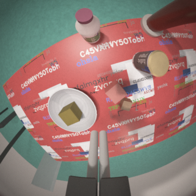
distance gripper fingertips→the bowl at (81, 102) (millimeters)?
260 mm
how much distance between gripper fingers and the cube at (125, 104)
Answer in millimeters.
236 mm
I need to line up with the can at (151, 62). How far sideways (millimeters)?
118 mm to the right
Right or left: which way to slide the gripper toward the bottle at (87, 26)?
left
Tell me whether the jaws would still fall short of the can at (151, 62) once pushed 170 mm along their axis.
no
Determine how far the end effector tips are from the block at (115, 91). Answer in millimeters.
197 mm
Compute the lateral displacement of the hex key at (135, 107) from the center of the fingertips. Answer in millimeters.
151 mm to the right
